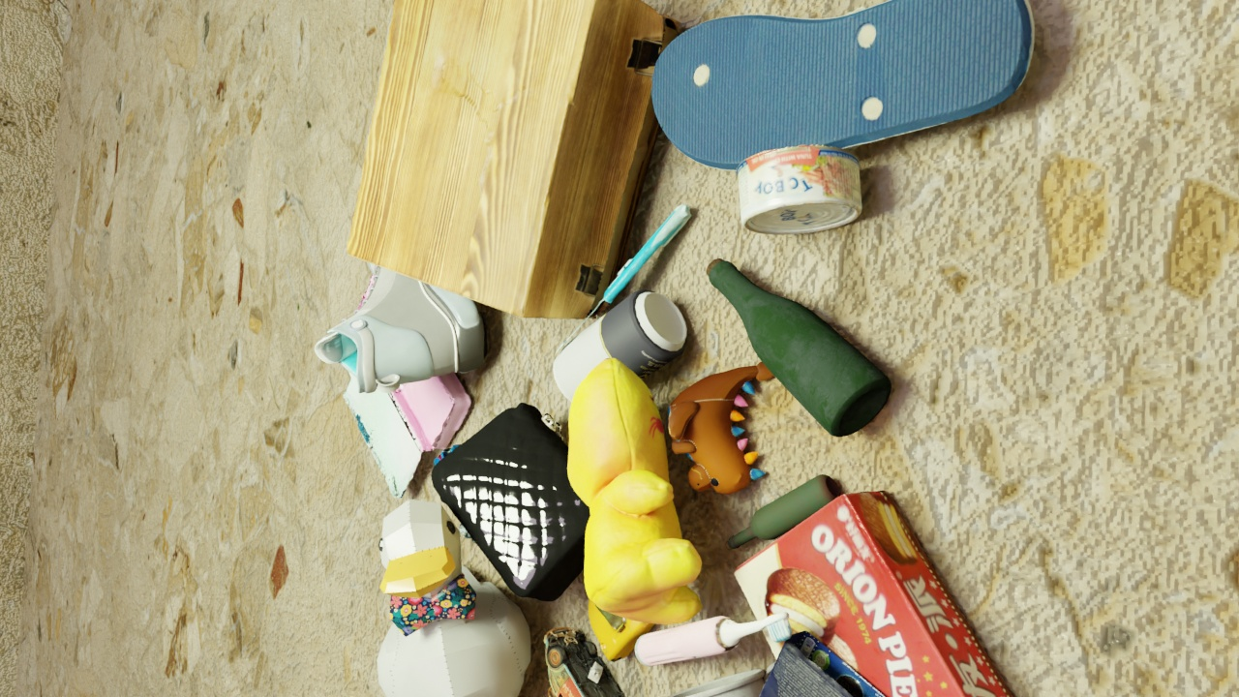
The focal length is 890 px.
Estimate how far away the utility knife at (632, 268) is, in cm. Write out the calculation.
Opposite edges: (689, 206), (587, 318)
Real size across the view ≈ 13.0 cm
Size in the image = sqrt((689 - 587)^2 + (318 - 206)^2) = 151 px
Depth = focal length * real size / size in the image = 890 * 13.0 / 151 = 76.6 cm
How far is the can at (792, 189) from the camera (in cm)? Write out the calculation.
Opposite edges: (738, 189), (861, 189)
Real size across the view ≈ 8.7 cm
Size in the image = 861 - 738 = 123 px
Depth = focal length * real size / size in the image = 890 * 8.7 / 123 = 63.0 cm
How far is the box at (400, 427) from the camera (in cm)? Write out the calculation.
Opposite edges: (343, 399), (472, 399)
Real size across the view ≈ 15.0 cm
Size in the image = 472 - 343 = 129 px
Depth = focal length * real size / size in the image = 890 * 15.0 / 129 = 103.5 cm
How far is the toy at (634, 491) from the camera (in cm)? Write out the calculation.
Opposite edges: (610, 358), (651, 624)
Real size across the view ≈ 21.1 cm
Size in the image = sqrt((651 - 610)^2 + (624 - 358)^2) = 269 px
Depth = focal length * real size / size in the image = 890 * 21.1 / 269 = 69.8 cm
